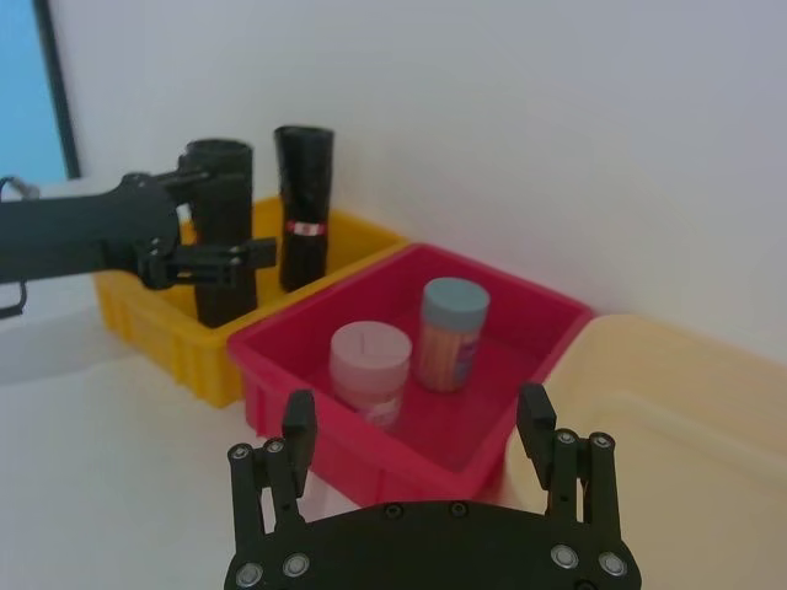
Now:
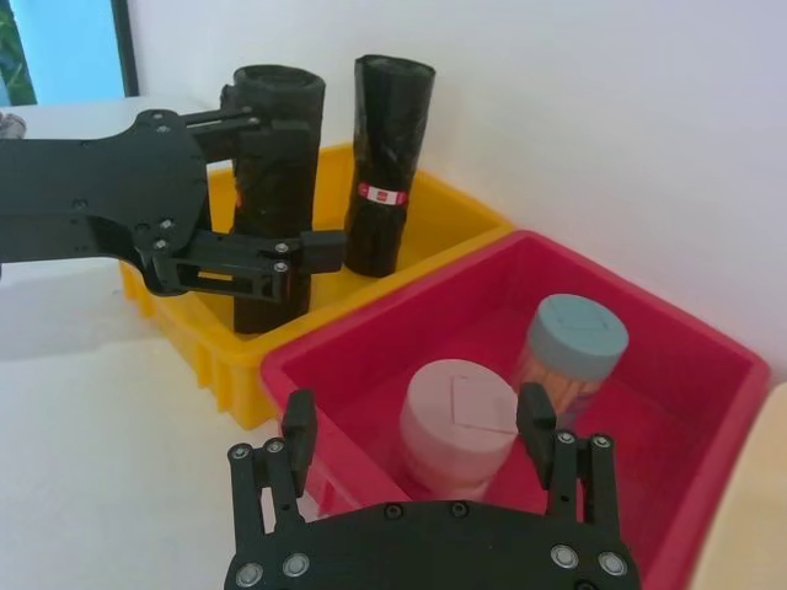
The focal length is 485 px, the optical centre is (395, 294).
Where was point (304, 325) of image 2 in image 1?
[256, 315]
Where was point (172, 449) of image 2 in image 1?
[162, 426]
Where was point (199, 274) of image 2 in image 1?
[178, 275]
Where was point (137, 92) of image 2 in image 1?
[78, 175]
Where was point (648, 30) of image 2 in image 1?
[475, 93]
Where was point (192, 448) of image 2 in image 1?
[177, 424]
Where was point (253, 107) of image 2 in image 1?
[203, 167]
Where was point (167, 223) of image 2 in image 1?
[156, 239]
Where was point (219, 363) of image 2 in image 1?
[194, 351]
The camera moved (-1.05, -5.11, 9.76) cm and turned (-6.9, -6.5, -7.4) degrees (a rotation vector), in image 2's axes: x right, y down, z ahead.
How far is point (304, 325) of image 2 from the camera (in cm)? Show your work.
Same point in image 1: (256, 315)
Lens distortion: small
Corrected for the turn = (256, 315) rotated by (6.9, 6.5, 7.4) degrees = (316, 243)
Parallax in y = 243 - 325 = -82 px
Pixels from centre = 243 - 294 = -51 px
Depth = (focal length · move down - pixels from centre · move ahead) / parallax = (485 · (-5.11) - (-51) · 9.76) / (-82) = (-2478.35 - (-497.76)) / (-82) = -1980.59 / (-82) = 24.2 cm
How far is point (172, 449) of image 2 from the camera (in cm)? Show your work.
Same point in image 1: (162, 426)
Lens distortion: small
Corrected for the turn = (162, 426) rotated by (6.9, 6.5, 7.4) degrees = (220, 335)
Parallax in y = 335 - 449 = -114 px
Pixels from centre = 335 - 294 = 41 px
Depth = (focal length · move down - pixels from centre · move ahead) / parallax = (485 · (-5.11) - 41 · 9.76) / (-114) = (-2478.35 - 400.16) / (-114) = -2878.51 / (-114) = 25.3 cm
